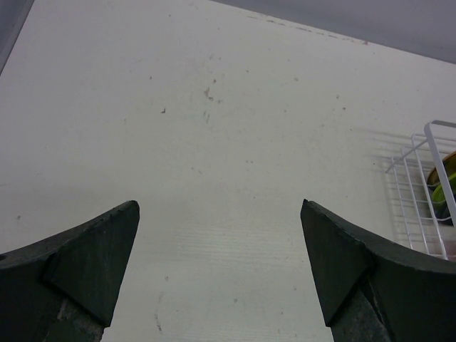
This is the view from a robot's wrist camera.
which way to nudge the arm for the rack at pixel (434, 149), left or right Right
How far forward of the tool tip is the rack at pixel (434, 149), along the tool axis (m)? 0.209 m
